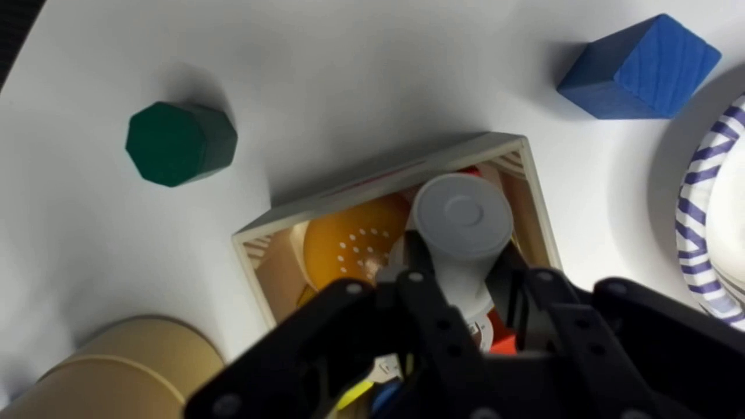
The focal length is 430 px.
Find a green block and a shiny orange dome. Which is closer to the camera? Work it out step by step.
Green block: at (181, 145), depth ~ 18.9 cm
Shiny orange dome: at (353, 241), depth ~ 21.9 cm
Depths: 18.9 < 21.9
Answer: green block
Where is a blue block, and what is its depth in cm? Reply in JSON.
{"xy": [646, 73], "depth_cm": 16.6}
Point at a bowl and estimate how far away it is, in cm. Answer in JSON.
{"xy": [691, 218], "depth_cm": 22.1}
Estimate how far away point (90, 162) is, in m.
0.239
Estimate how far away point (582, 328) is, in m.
0.096
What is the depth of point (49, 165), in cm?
24.0
